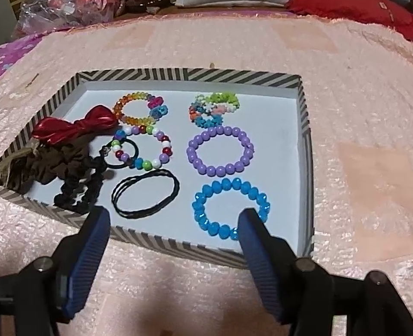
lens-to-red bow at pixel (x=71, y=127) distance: 28 centimeters
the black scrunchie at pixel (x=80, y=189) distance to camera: 25 centimeters
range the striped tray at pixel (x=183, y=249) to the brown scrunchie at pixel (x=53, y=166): 17 centimeters
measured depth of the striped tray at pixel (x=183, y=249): 18 centimeters
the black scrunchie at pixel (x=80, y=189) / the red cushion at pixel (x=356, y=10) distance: 69 centimeters
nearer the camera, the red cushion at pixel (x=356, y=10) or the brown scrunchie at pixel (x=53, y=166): the brown scrunchie
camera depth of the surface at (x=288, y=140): 27 centimeters
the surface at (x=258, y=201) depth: 22 centimeters
